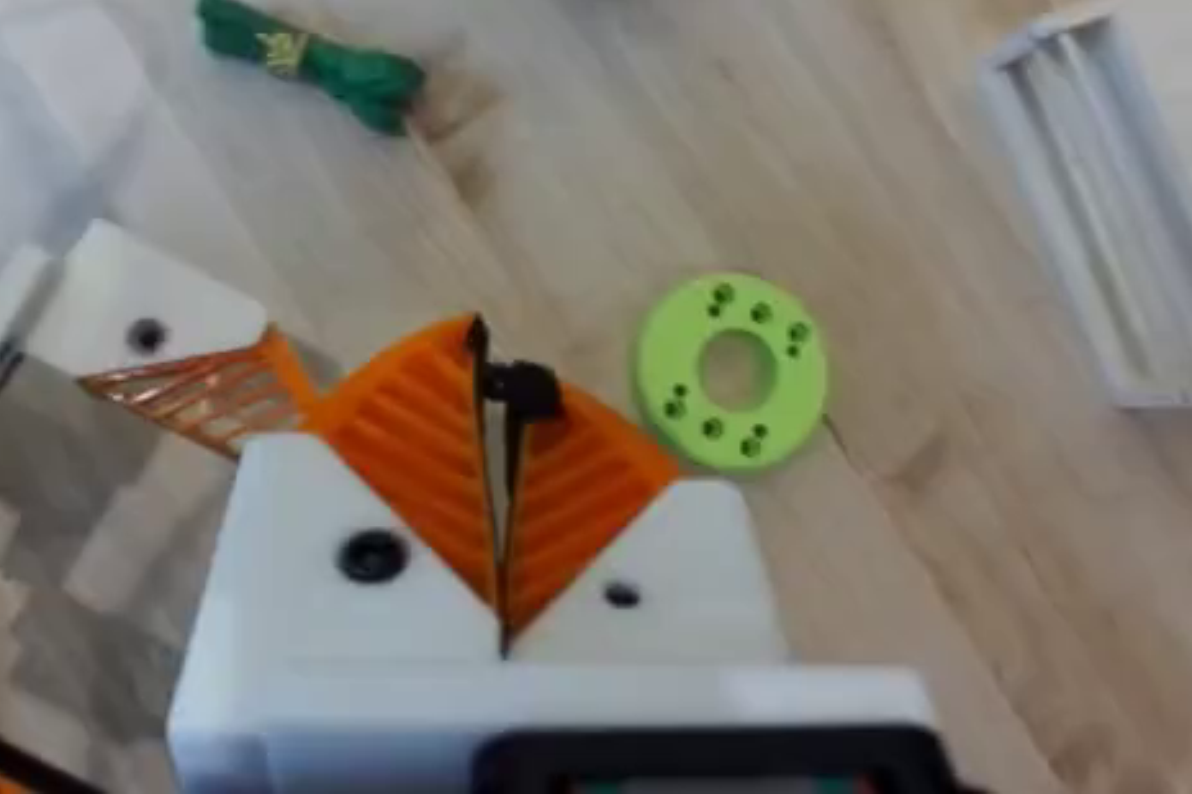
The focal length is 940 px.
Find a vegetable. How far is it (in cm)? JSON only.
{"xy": [304, 57], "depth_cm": 41.3}
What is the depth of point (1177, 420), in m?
0.463
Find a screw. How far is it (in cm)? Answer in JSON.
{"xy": [520, 394], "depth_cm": 18.1}
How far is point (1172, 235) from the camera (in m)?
0.434
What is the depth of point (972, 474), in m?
0.447
